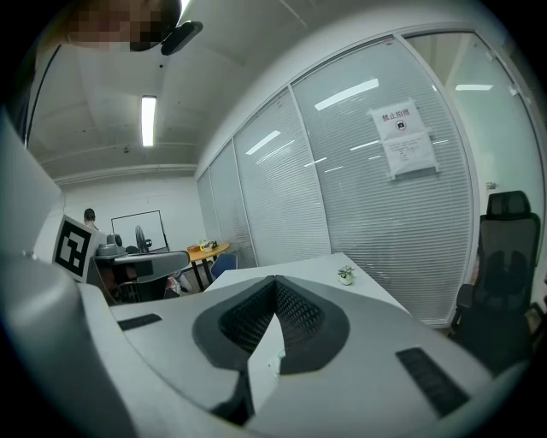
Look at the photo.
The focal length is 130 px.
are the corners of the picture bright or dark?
dark, nearly black

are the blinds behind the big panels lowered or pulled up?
the blinds are lowered.

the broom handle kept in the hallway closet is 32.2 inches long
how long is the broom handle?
32.2 inches

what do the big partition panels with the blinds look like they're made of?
glass

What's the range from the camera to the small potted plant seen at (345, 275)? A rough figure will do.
Estimated at 22 inches.

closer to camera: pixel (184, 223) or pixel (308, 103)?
Pixel (308, 103) is closer.

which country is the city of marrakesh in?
marrakesh is in morocco.

